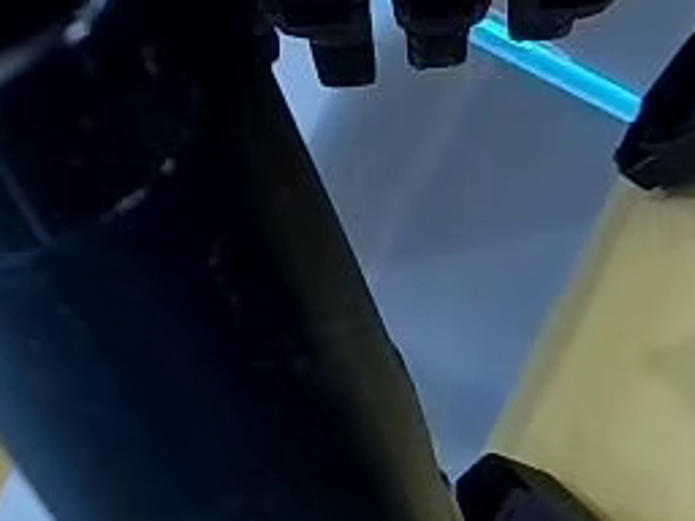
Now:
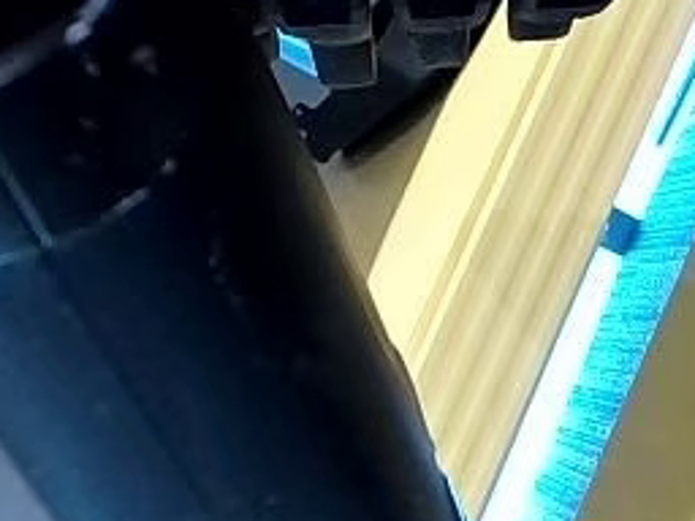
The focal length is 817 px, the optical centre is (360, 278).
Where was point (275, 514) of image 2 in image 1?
on the gripper
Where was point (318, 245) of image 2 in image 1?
on the gripper
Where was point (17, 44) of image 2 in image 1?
on the gripper
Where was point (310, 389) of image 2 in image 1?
on the gripper
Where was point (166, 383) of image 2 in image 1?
on the gripper
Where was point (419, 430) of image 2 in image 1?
on the gripper
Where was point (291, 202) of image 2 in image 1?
on the gripper
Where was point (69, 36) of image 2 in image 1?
on the gripper
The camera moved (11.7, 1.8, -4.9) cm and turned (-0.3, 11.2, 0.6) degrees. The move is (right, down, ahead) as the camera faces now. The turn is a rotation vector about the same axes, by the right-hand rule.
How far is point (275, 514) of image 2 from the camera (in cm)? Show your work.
In image 1: it moves with the camera, so can't triangulate
Depth: about 6.5 cm
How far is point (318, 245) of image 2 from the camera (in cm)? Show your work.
In image 1: it moves with the camera, so can't triangulate
Depth: about 6.4 cm
